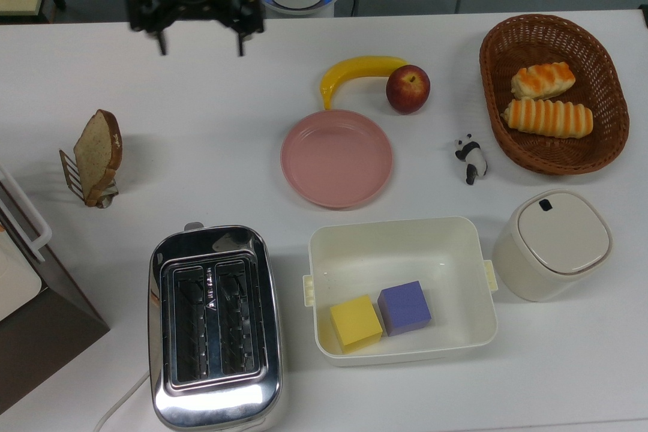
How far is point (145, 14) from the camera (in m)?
0.610
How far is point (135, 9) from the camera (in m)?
0.580
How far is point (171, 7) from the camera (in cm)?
58.0
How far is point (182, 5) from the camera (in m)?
0.572
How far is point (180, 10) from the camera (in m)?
0.576
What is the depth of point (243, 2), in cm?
59.1
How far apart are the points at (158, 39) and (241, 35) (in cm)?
9.7
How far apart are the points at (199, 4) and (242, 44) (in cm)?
7.7
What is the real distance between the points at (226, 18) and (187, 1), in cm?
6.2
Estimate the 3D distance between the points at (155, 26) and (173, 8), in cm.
4.2
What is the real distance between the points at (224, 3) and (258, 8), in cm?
3.7
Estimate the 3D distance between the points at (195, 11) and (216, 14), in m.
0.023
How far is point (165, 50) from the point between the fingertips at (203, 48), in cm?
4.6
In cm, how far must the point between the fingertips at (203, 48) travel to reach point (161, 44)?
5.1
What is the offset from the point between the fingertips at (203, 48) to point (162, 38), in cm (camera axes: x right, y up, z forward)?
-3.9, 0.2, -3.4
